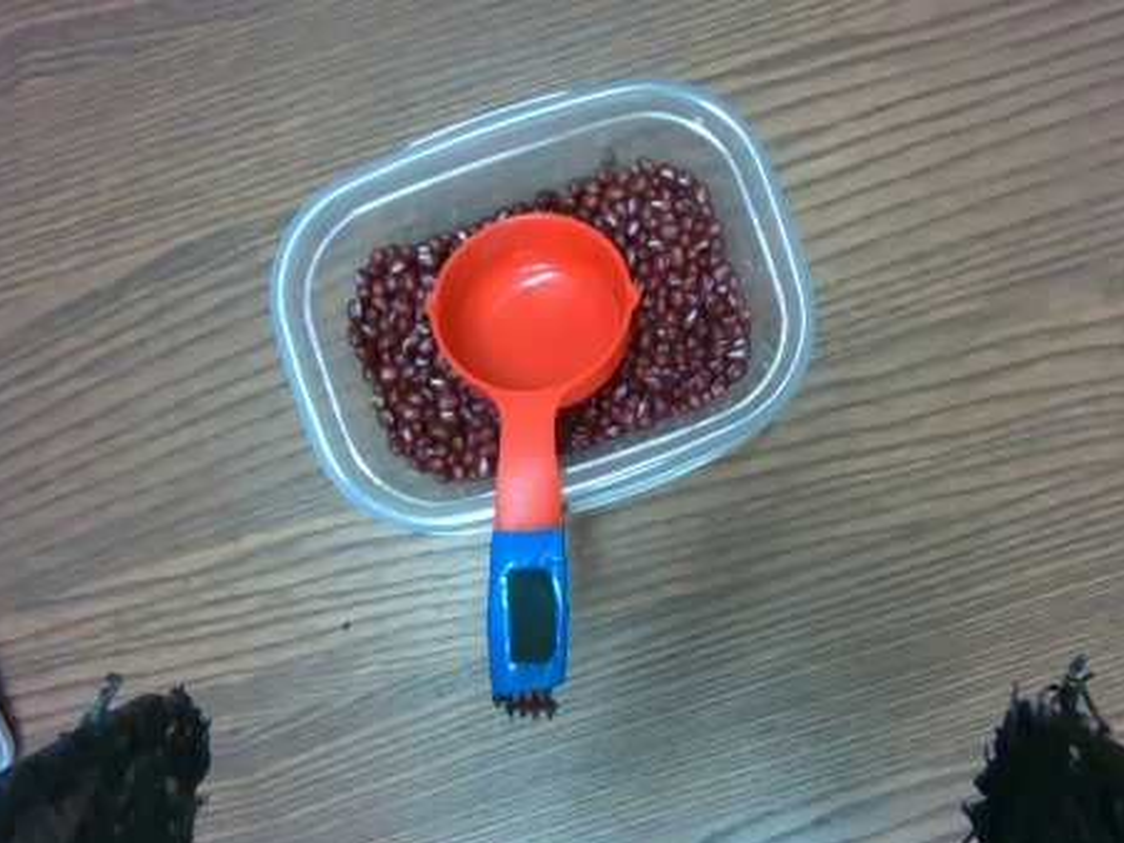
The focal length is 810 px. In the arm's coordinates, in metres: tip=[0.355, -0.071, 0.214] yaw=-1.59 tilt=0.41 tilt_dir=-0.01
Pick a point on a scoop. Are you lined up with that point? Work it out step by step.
Scoop: pixel (538, 297)
Where the gripper would land: (610, 520)
Gap right in the picture ≈ -0.025 m
Gap up in the picture ≈ 0.081 m
Picture right, in the arm's axes = (cos(yaw), sin(yaw)) = (cos(-1.59), sin(-1.59)) = (-0.019, -1.000)
Picture up, in the arm's axes = (-sin(yaw), cos(yaw)) = (1.000, -0.019)
Move = gap right * picture right + gap up * picture up = -0.025 * (-0.019, -1.000) + 0.081 * (1.000, -0.019) = (0.081, 0.023) m
Target = tip + move = (0.355, -0.071) + (0.081, 0.023) = (0.436, -0.048) m
Length of the move = sqrt(0.081^2 + 0.023^2) = 0.084 m
Lined up (within 0.02 m)? 0.084 >= 0.02, so no
